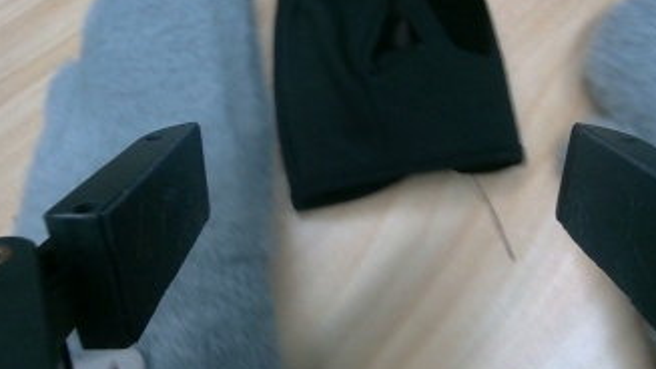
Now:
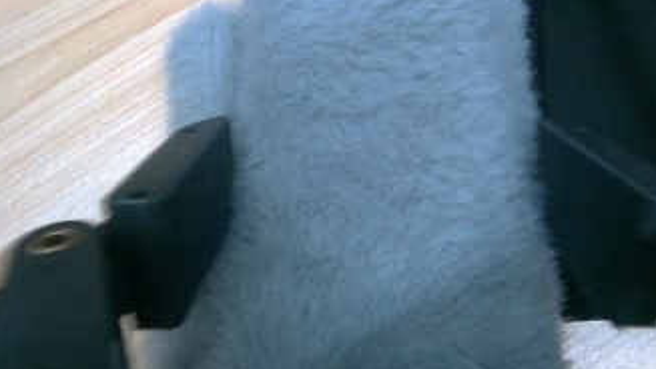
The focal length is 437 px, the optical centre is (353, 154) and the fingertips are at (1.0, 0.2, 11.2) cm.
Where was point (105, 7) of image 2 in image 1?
[4, 73]
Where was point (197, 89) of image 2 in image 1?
[55, 118]
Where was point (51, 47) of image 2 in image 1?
out of view
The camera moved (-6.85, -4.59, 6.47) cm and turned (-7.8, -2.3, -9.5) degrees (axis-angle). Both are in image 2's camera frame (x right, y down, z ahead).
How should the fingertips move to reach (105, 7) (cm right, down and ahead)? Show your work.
Match in image 1: (4, 73)
Lens distortion: small
Corrected for the turn = (4, 73) rotated by (7.8, 2.3, 9.5) degrees = (40, -44)
Shift in x = 40 - 105 = -65 px
Pixels from centre = 40 - 353 = -313 px
Depth = (focal length · move right - pixels from centre · move ahead) / shift = (437 · (-6.85) - (-313) · 6.47) / (-65) = (-2993.45 - (-2025.11)) / (-65) = -968.34 / (-65) = 14.9 cm
Right of the camera ≈ -8.6 cm
Down from the camera ≈ -5.1 cm
Offset = (right, down, depth) - fingertips = (-8.6, -5.1, 14.9) - (1.0, 0.2, 11.2) = (-9.6, -5.3, 3.7) cm
Is that point where the fingertips would close? no
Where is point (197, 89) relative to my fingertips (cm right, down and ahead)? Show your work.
Match in image 1: (55, 118)
Lens distortion: small
Corrected for the turn = (55, 118) rotated by (7.8, 2.3, 9.5) degrees = (87, 11)
Shift in x = 87 - 197 = -110 px
Pixels from centre = 87 - 353 = -266 px
Depth = (focal length · move right - pixels from centre · move ahead) / shift = (437 · (-6.85) - (-266) · 6.47) / (-110) = (-2993.45 - (-1721.02)) / (-110) = -1272.43 / (-110) = 11.6 cm
Right of the camera = (x - centre x) · depth / focal length = (197 - 353) · 11.6 / 437 = -4.1 cm
Down from the camera = (y - centre y) · depth / focal length = (89 - 154) · 11.6 / 437 = -1.7 cm
Offset = (right, down, depth) - fingertips = (-4.1, -1.7, 11.6) - (1.0, 0.2, 11.2) = (-5.1, -1.9, 0.4) cm
Is that point where the fingertips would close? no
